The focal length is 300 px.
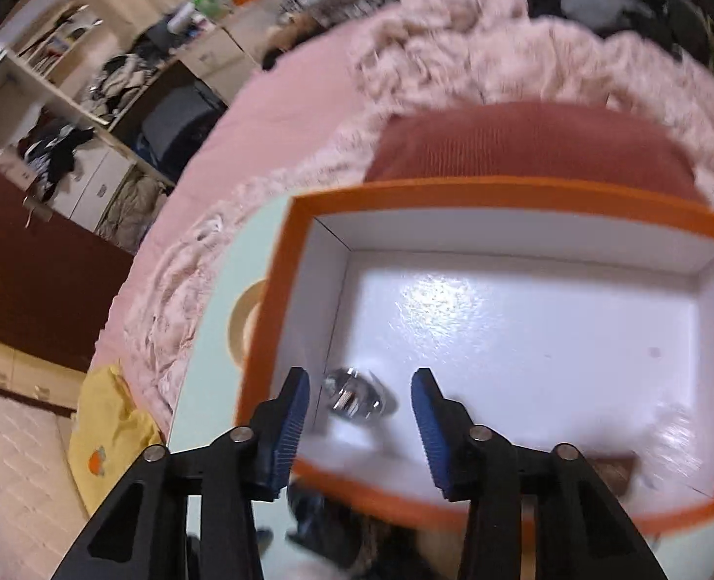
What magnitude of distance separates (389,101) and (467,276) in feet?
1.029

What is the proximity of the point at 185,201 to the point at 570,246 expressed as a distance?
2.809 ft

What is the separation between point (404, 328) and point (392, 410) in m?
0.045

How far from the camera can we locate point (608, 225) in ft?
0.307

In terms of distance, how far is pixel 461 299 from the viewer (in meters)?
0.152

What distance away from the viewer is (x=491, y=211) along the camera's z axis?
117mm

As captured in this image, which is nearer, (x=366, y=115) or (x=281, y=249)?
(x=281, y=249)

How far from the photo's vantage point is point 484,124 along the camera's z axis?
0.612 ft

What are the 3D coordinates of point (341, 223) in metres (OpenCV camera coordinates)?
(-0.008, -0.035, 0.157)

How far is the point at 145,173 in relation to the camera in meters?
1.381

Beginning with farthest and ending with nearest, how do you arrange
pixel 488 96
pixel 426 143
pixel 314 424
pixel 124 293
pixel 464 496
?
1. pixel 124 293
2. pixel 488 96
3. pixel 426 143
4. pixel 314 424
5. pixel 464 496

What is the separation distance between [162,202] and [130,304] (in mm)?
1194

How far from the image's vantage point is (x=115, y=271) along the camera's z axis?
3.824 ft

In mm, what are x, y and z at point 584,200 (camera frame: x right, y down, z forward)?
(88, -36, 89)

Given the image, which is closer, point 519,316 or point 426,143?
point 519,316

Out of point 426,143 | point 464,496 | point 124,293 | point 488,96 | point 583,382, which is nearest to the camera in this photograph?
point 464,496

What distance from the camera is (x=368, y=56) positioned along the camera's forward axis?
40.7cm

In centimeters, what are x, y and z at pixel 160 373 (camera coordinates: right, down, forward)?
(-38.9, 16.1, 48.9)

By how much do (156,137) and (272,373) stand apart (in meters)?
1.724

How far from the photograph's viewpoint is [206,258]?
1.676 feet

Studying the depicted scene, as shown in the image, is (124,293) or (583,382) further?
(124,293)

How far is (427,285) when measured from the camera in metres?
0.163

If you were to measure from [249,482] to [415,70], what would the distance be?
51.1 centimetres
